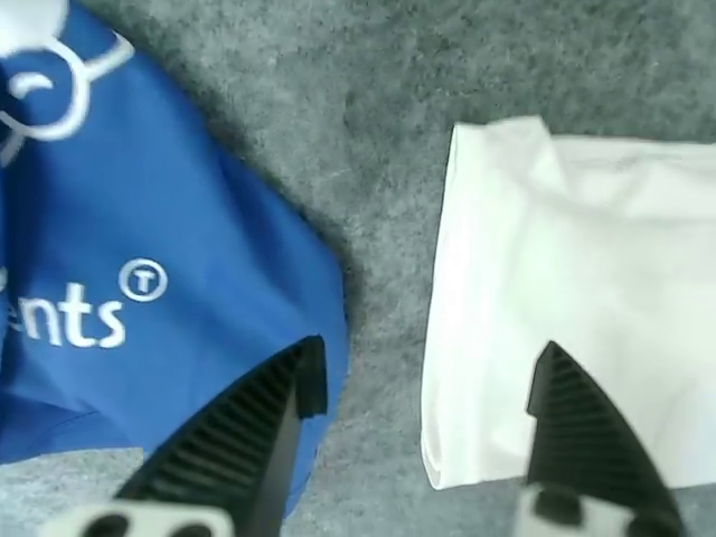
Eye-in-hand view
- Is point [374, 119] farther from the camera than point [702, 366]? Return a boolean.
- false
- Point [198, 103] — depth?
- 5.9 in
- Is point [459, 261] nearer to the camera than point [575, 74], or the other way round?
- point [575, 74]
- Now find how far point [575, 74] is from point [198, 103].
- 4.4 in
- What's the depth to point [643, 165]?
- 6.5 in
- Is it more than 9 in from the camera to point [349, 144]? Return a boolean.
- false
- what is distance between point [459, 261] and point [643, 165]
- 2.6 in
